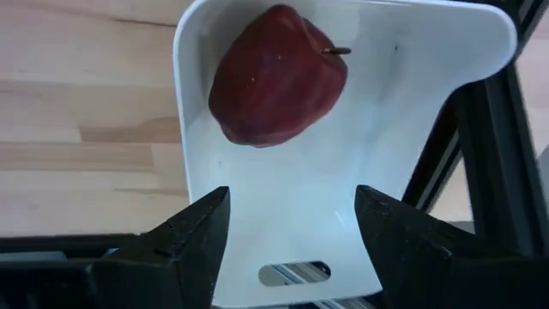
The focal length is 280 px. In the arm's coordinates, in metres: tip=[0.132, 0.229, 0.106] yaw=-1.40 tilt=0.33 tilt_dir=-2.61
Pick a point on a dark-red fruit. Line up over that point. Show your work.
Dark-red fruit: pixel (276, 76)
Going straight down, the gripper lands at: (270, 83)
Error right in the picture ~ -0.003 m
Error up in the picture ~ 0.028 m
Picture right, in the arm's axes = (cos(yaw), sin(yaw)) = (cos(-1.40), sin(-1.40)) = (0.170, -0.985)
Picture up, in the arm's axes = (-sin(yaw), cos(yaw)) = (0.985, 0.170)
Move = error right * picture right + error up * picture up = -0.003 * (0.170, -0.985) + 0.028 * (0.985, 0.170) = (0.027, 0.008) m
Goal = tip + move = (0.132, 0.229) + (0.027, 0.008) = (0.159, 0.237) m
Distance to move = sqrt(0.027**2 + 0.008**2) = 0.028 m
Lined up before moving (within 0.02 m)? 0.028 >= 0.02, so no
